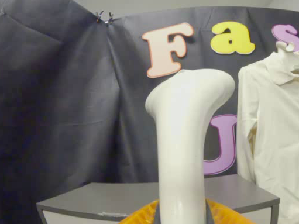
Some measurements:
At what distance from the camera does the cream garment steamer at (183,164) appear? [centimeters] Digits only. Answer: 12.9
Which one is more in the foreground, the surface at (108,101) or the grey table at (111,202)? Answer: grey table at (111,202)
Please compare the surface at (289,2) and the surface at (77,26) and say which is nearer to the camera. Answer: surface at (77,26)
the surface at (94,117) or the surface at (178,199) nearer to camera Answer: surface at (178,199)
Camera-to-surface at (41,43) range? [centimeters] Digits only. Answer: 61.3
